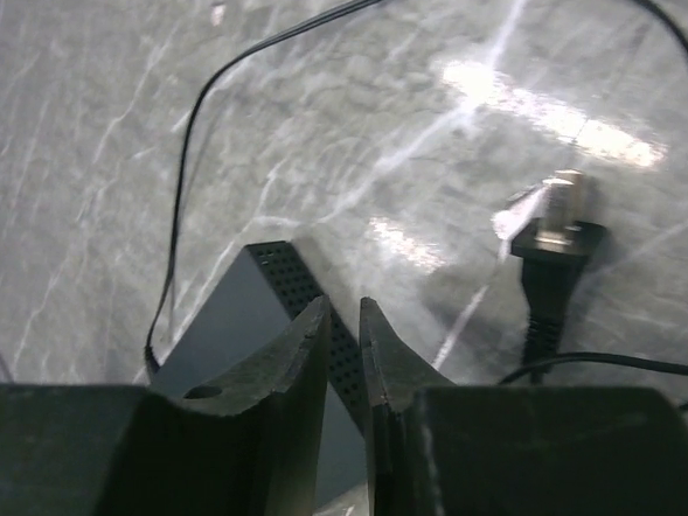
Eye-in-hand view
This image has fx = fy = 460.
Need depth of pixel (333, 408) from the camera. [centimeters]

16.7 centimeters

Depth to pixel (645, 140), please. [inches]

4.6 inches

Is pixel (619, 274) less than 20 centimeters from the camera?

Yes

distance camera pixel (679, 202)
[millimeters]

114 millimeters

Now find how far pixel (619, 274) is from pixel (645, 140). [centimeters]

3.7 centimeters

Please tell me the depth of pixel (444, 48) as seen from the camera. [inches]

5.9 inches

